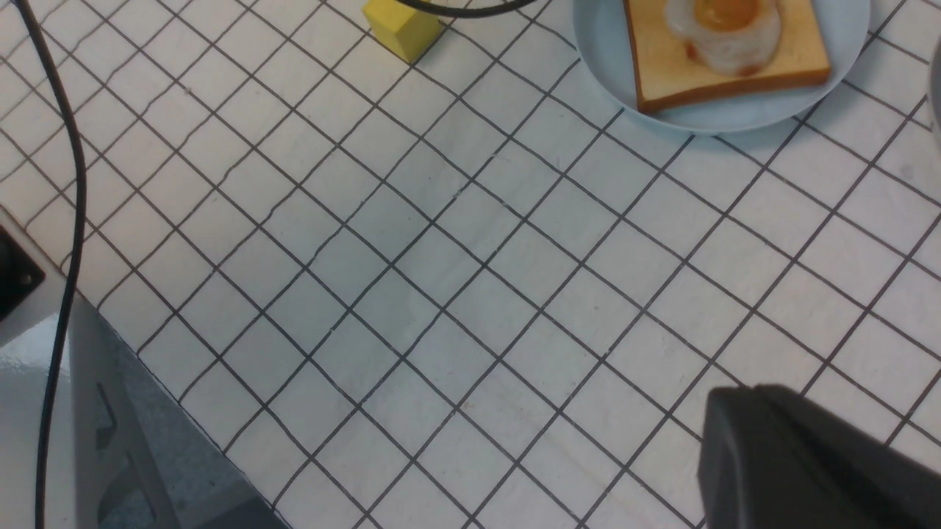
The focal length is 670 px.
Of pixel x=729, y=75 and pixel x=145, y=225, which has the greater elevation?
pixel x=729, y=75
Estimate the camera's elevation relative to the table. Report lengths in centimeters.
40.4
